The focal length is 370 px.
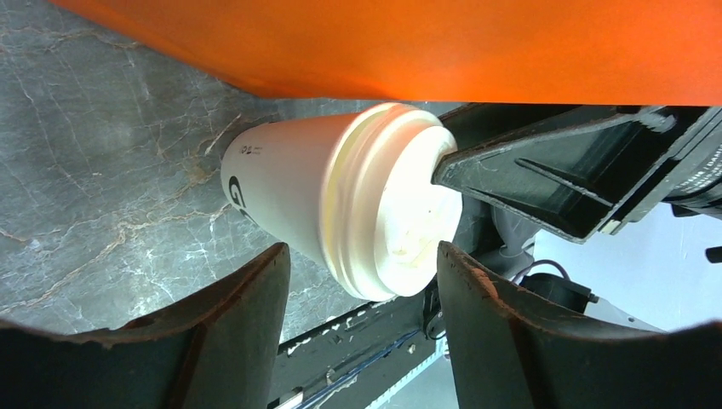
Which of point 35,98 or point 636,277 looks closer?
point 35,98

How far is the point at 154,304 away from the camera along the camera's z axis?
8.12 inches

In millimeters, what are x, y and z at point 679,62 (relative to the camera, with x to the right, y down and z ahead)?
(71, -33, 83)

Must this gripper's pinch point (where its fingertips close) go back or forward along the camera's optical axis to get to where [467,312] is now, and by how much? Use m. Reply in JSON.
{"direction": "back", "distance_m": 0.044}

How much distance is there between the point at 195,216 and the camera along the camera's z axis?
215 millimetres

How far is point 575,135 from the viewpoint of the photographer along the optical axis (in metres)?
0.160

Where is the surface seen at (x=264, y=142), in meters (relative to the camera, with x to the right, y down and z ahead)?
(-0.053, -0.033, 0.192)

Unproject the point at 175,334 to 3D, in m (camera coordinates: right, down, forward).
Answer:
(-0.034, 0.023, 0.066)

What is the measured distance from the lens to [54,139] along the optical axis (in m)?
0.161

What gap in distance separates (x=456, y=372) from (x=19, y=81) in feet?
0.668

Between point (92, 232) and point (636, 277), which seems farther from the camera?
point (636, 277)

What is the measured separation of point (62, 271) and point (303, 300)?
0.520 feet

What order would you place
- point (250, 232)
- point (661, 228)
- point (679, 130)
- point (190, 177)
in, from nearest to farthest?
point (679, 130) → point (190, 177) → point (250, 232) → point (661, 228)

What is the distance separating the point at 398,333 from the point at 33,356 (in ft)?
1.306

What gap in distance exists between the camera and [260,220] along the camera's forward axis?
0.639ft

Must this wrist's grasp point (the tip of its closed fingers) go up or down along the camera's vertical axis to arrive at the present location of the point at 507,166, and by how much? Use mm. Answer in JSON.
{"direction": "up", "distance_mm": 36}

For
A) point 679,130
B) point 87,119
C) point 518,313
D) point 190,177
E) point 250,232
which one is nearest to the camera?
point 518,313

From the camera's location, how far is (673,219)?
0.591m

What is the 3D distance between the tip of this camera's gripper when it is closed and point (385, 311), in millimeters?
251

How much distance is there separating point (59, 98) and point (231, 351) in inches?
5.97

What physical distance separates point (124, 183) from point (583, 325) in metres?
0.203

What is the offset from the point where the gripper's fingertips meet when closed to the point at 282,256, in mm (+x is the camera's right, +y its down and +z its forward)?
(-29, 0, -16)

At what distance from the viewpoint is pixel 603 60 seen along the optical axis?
0.091 m

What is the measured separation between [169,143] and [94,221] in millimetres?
53

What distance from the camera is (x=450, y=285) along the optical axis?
0.125 metres

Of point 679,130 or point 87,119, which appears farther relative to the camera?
point 87,119

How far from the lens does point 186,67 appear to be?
19.7 cm
